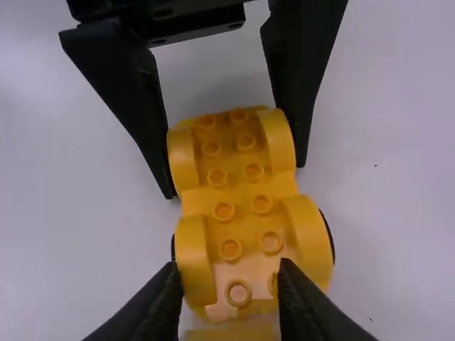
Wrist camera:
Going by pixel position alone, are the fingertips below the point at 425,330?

no

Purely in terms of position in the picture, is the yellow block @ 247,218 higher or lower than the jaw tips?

higher

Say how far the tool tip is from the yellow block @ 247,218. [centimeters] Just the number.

2.7

